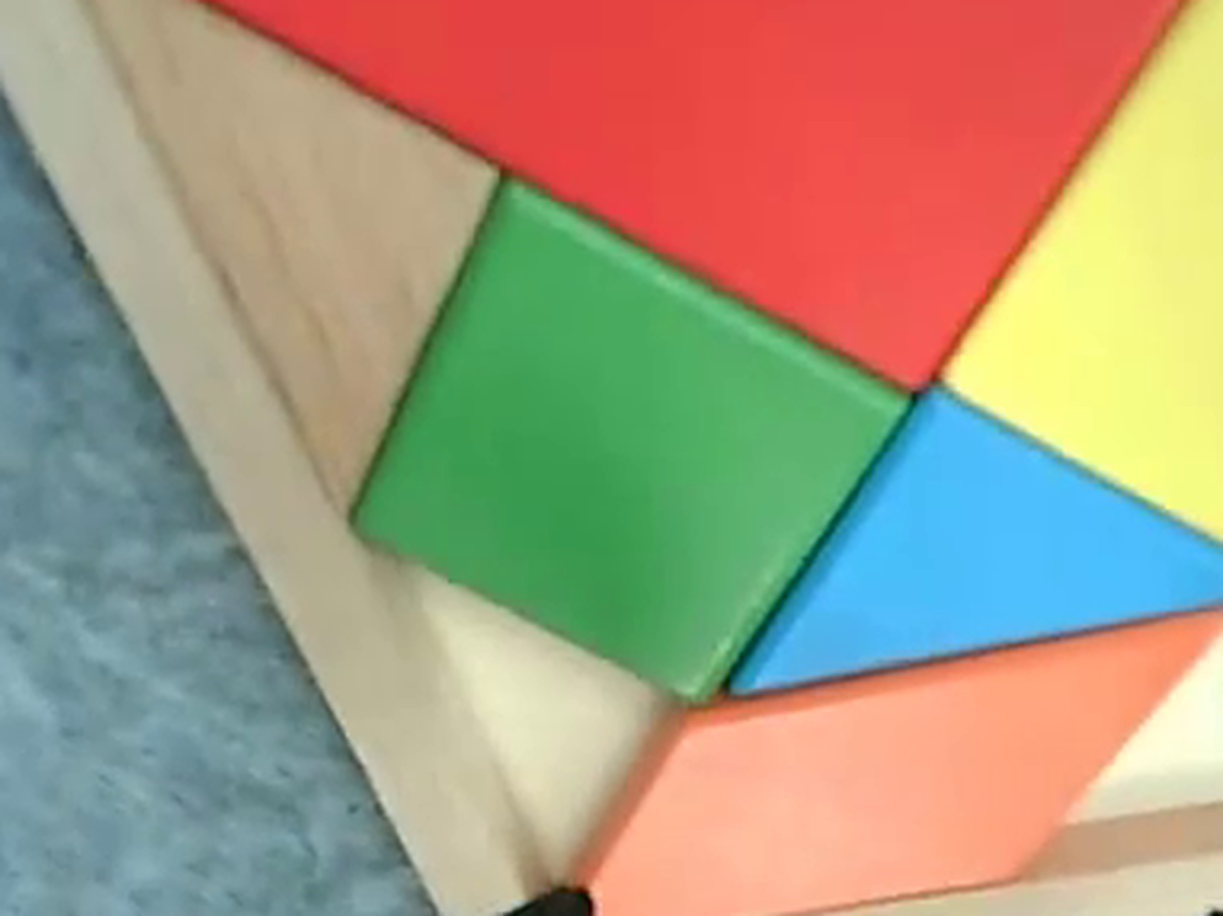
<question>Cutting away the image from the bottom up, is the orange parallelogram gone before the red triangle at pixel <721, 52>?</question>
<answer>yes</answer>
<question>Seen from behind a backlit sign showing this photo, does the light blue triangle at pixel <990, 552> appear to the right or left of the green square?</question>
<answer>left</answer>
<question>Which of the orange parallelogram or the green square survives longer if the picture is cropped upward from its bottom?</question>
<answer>the green square</answer>
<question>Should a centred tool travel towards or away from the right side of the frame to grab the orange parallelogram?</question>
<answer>towards</answer>
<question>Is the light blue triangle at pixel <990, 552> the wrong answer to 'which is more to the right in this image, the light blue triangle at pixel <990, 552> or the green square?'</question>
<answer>no</answer>
